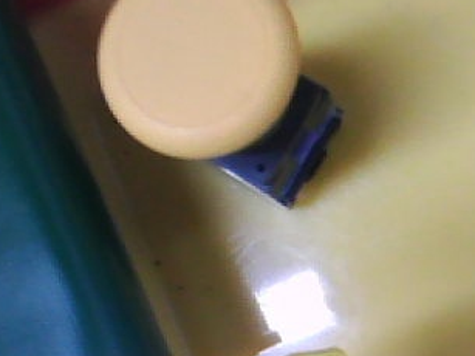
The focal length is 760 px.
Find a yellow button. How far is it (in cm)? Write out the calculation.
Location: (197, 61)
Edge pixels: (98, 58), (299, 58)
Apparent size = 299 − 98 = 201 px
Actual size ≈ 3.9 cm
Depth = focal length × actual size ÷ apparent size = 760 × 3.9 ÷ 201 = 14.7 cm
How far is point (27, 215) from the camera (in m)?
0.154
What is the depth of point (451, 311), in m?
0.214
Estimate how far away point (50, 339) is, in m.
0.152
